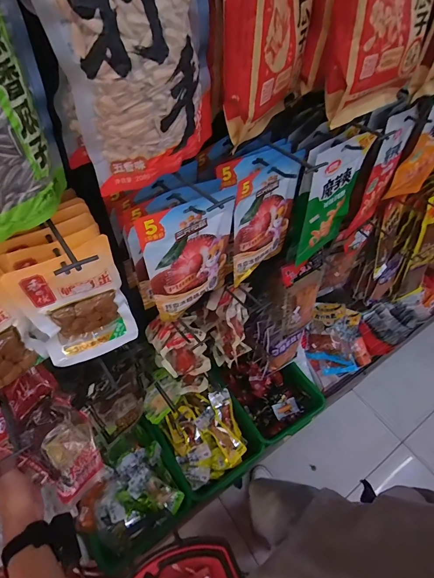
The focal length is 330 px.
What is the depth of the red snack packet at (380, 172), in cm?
66.7
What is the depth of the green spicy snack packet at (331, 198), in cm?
61.9
